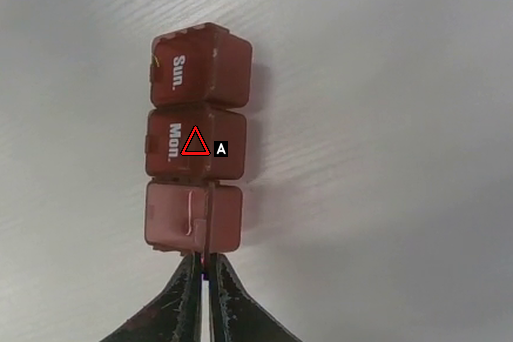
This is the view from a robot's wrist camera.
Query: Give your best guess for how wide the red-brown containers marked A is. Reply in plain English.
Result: For the red-brown containers marked A, the width is 3.8cm.
